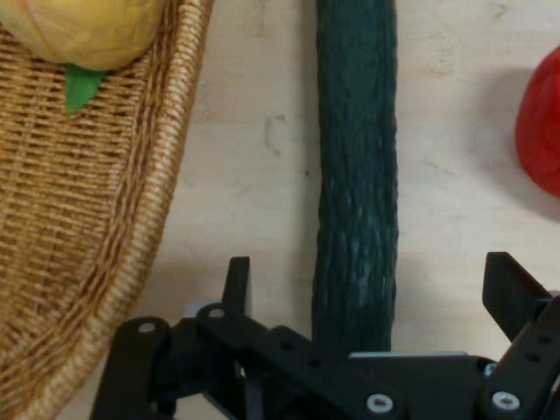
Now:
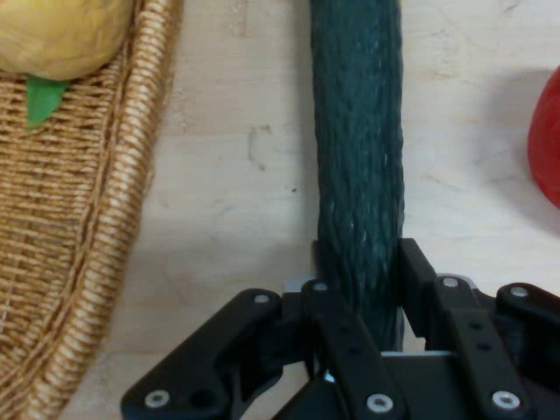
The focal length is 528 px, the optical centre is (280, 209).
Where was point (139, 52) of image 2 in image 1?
[180, 39]
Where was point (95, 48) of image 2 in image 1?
[133, 42]
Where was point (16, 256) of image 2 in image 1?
[54, 227]
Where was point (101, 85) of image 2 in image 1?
[134, 77]
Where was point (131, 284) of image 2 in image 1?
[158, 255]
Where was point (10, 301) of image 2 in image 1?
[47, 268]
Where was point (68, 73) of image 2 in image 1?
[107, 63]
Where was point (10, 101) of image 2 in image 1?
[50, 90]
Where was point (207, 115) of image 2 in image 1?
[228, 105]
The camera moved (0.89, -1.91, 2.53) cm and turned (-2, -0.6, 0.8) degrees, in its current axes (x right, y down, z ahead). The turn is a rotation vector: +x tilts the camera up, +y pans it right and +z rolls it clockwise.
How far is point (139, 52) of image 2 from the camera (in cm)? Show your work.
Same point in image 1: (180, 39)
Lens distortion: small
Without the rotation = (180, 39) rotated by (2, 0.6, -0.8) degrees = (182, 20)
Disparity in x = 182 − 139 = 43 px
Pixels from centre = 182 − 280 = -98 px
Depth = (focal length × move right − pixels from centre × move ahead) / disparity = (528 × 0.89 − (-98) × 2.53) / 43 = (469.92 − (-247.94)) / 43 = 717.86 / 43 = 16.7 cm
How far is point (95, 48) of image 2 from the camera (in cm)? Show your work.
Same point in image 1: (133, 42)
Lens distortion: small
Without the rotation = (133, 42) rotated by (2, 0.6, -0.8) degrees = (135, 24)
Disparity in x = 135 − 95 = 40 px
Pixels from centre = 135 − 280 = -145 px
Depth = (focal length × move right − pixels from centre × move ahead) / disparity = (528 × 0.89 − (-145) × 2.53) / 40 = (469.92 − (-366.85)) / 40 = 836.77 / 40 = 20.9 cm
